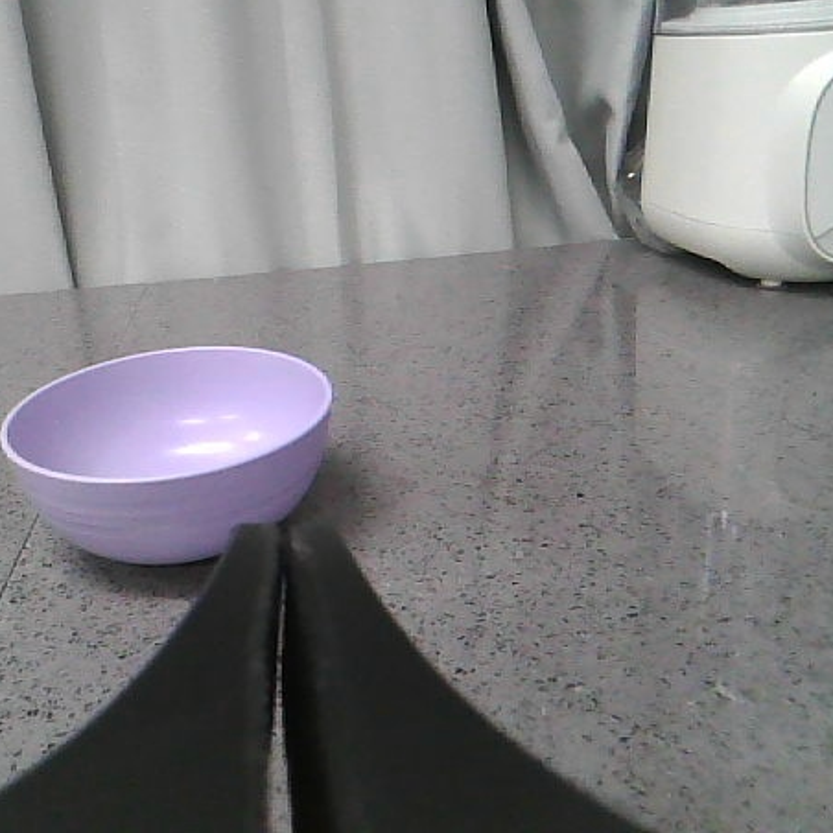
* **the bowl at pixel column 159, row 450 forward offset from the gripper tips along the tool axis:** 0.28 m
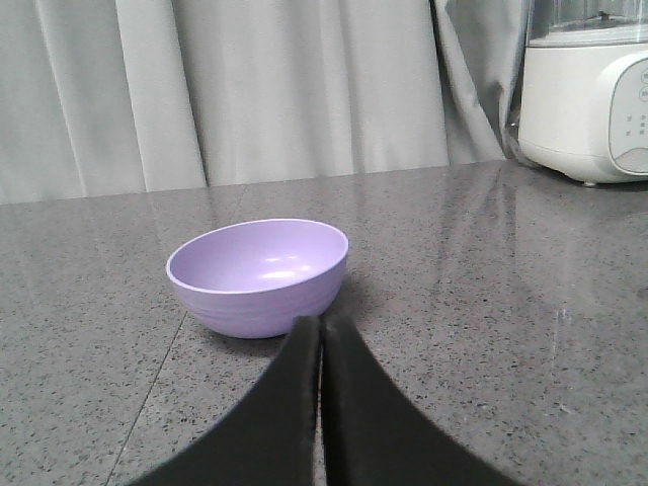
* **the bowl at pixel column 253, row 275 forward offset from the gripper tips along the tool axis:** 0.28 m
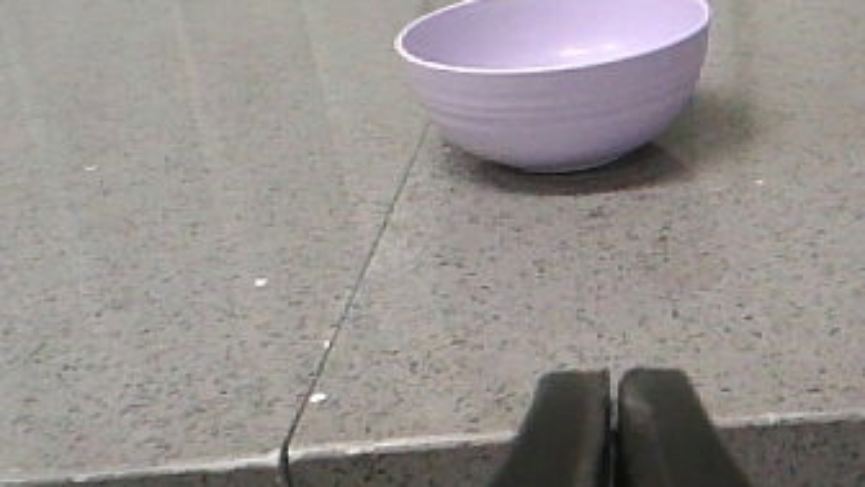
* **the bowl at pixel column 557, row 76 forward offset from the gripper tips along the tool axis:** 0.35 m
